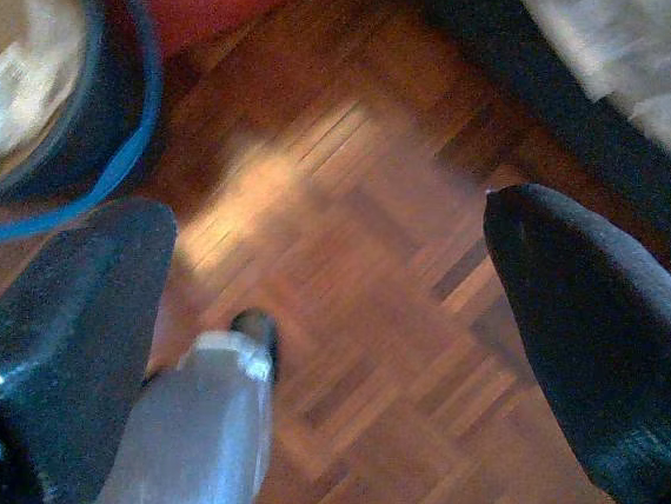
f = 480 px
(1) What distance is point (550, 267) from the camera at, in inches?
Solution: about 3.1 inches
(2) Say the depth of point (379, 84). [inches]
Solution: about 25.2 inches
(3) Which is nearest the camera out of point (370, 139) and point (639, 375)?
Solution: point (639, 375)
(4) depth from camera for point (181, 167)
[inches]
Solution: about 25.4 inches
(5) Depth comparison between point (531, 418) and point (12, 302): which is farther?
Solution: point (531, 418)
